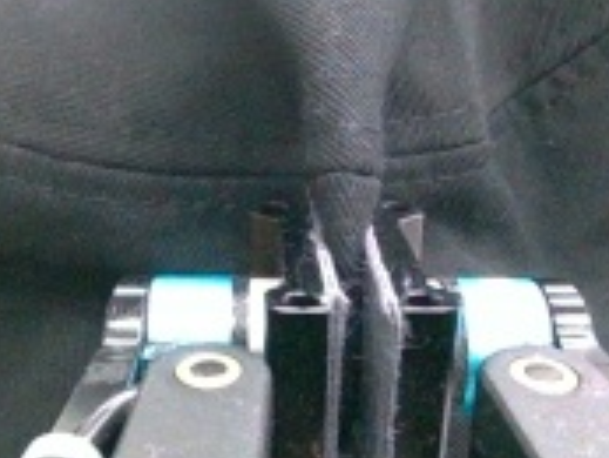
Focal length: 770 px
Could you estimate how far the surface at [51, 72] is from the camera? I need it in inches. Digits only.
4.2
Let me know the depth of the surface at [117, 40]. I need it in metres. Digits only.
0.107
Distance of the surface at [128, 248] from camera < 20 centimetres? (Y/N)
Y.
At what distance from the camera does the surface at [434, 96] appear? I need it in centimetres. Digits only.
12.1
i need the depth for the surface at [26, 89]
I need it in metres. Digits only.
0.106
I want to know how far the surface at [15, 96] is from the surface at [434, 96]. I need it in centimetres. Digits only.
6.3
